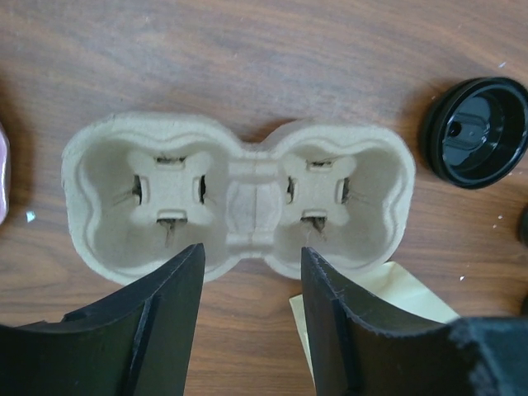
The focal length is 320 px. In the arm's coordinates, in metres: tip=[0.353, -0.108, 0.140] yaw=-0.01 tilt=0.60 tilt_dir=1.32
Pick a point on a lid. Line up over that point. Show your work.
Lid: pixel (473, 142)
Spot straight below the gripper: (240, 217)
Offset right in the image: about 0.205 m
Offset up in the image: about 0.042 m
Image right, in the arm's axes = (cos(yaw), sin(yaw)) = (cos(-0.01), sin(-0.01)) = (1.000, -0.010)
Image up, in the arm's axes = (-sin(yaw), cos(yaw)) = (0.010, 1.000)
Move = offset right * image right + offset up * image up = 0.205 * (1.000, -0.010) + 0.042 * (0.010, 1.000) = (0.205, 0.040) m
New position = tip + move = (0.353, -0.108) + (0.205, 0.040) = (0.558, -0.068) m
Distance to move = sqrt(0.205^2 + 0.040^2) = 0.209 m
Lined up before the move (within 0.02 m)? 0.209 >= 0.02, so no
